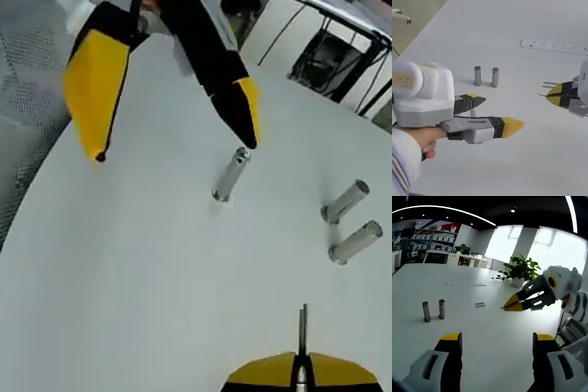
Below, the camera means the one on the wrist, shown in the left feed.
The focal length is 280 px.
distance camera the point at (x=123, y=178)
Close to 269 millimeters.
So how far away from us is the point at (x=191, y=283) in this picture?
Close to 223 millimeters.
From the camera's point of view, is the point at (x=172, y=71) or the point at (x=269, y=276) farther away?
The point at (x=172, y=71) is more distant.
